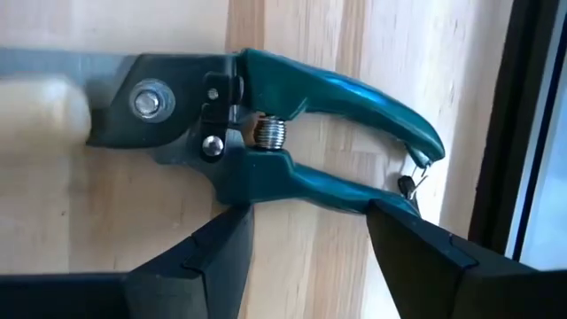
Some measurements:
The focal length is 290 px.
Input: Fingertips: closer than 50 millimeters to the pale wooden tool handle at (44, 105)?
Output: nope
